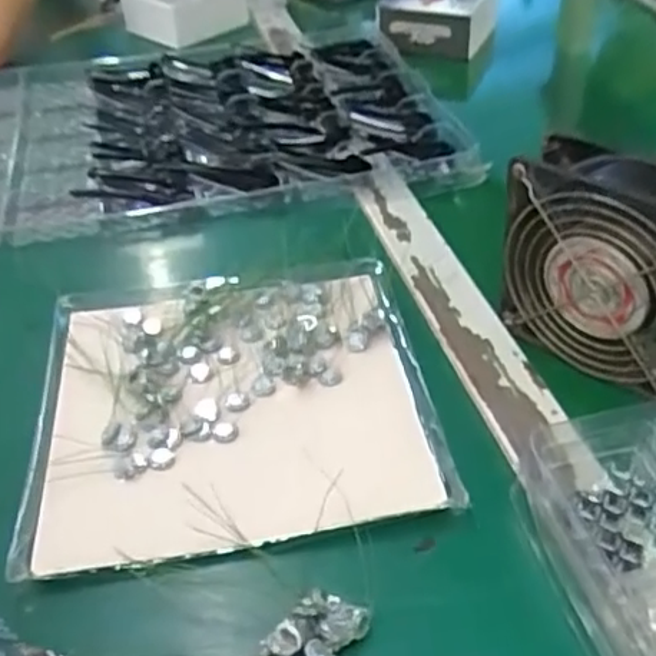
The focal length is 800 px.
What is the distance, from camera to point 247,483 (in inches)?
15.01

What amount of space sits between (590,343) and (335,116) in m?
0.355

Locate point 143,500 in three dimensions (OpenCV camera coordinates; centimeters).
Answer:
(-8.7, 8.2, 37.9)

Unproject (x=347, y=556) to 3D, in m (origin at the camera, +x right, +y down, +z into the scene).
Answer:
(0.009, 0.105, 0.366)

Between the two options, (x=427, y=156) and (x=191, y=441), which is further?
(x=427, y=156)

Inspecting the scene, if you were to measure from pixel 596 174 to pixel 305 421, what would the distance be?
0.658ft

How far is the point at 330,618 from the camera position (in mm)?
324

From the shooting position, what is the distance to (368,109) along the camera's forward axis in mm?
715

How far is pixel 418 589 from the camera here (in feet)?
1.151

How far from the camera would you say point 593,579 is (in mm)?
328

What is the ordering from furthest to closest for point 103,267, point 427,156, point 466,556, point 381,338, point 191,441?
point 427,156 → point 103,267 → point 381,338 → point 191,441 → point 466,556

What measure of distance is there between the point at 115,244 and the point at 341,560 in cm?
31.8

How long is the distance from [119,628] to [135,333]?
184mm

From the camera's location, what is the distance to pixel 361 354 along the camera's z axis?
18.00 inches

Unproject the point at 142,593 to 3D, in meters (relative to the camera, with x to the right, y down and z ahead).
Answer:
(-0.082, 0.118, 0.357)

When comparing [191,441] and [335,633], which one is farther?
[191,441]

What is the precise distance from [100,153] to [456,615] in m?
0.499

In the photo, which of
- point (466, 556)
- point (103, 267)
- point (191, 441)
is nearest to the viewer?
point (466, 556)

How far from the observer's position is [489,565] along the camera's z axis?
1.156 ft

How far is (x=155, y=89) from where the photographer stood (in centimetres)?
76.2

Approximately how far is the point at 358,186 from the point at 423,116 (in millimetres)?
124

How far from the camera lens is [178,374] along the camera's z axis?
1.486 feet

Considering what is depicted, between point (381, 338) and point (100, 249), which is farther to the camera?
point (100, 249)
